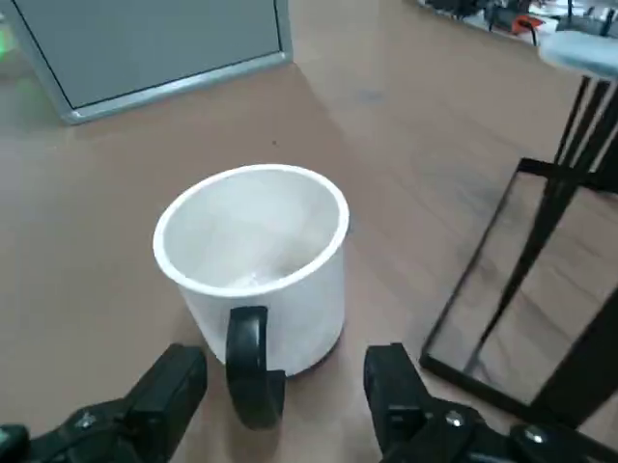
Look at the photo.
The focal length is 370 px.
The distance between the lens and the cup holder at [541, 280] is 24.5 cm.
Seen from the camera, the surface at [5, 276] lies further off than the surface at [576, 325] by about 7.0 cm.
The surface at [337, 305] appears at a camera distance of 19.3 cm.
